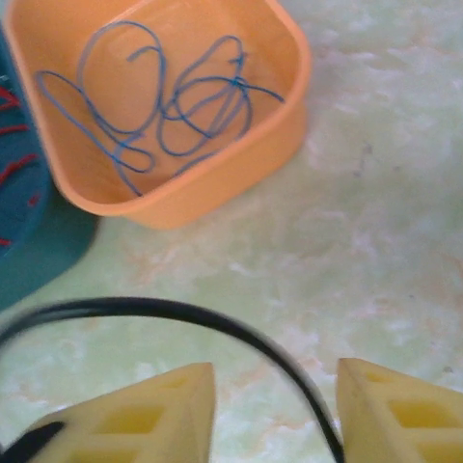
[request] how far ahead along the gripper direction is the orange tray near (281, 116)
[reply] 0.132 meters
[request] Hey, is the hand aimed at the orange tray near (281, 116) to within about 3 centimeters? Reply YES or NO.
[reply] NO
